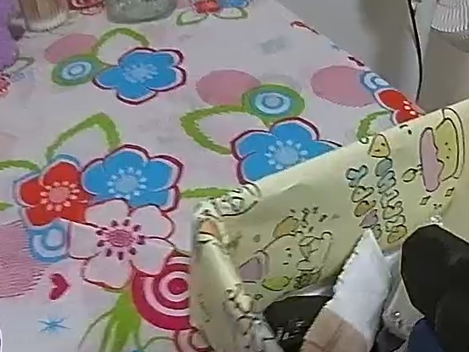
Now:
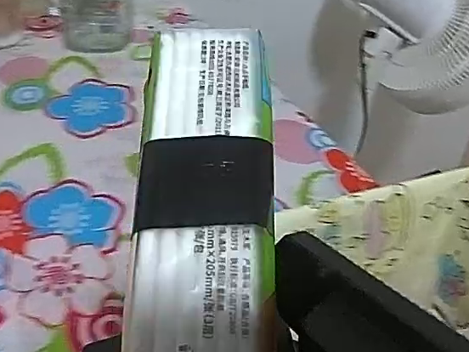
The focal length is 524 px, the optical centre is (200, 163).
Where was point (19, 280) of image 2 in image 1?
[81, 247]
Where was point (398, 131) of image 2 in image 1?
[455, 72]
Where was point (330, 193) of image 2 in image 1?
[384, 128]
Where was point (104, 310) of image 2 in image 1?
[169, 268]
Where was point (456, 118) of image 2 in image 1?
out of view
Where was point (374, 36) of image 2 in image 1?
out of view
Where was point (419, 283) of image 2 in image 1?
out of view
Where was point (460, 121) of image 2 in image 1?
out of view
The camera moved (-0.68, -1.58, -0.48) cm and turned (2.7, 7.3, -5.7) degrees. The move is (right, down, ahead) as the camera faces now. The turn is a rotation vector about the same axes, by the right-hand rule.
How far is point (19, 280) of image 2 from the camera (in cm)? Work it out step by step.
Match in image 1: (81, 247)
Lens distortion: too large to triangulate
Estimated depth ≈ 31.0 cm
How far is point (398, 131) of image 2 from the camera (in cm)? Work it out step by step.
Match in image 1: (455, 72)
Lens distortion: too large to triangulate
Estimated depth ≈ 119.8 cm
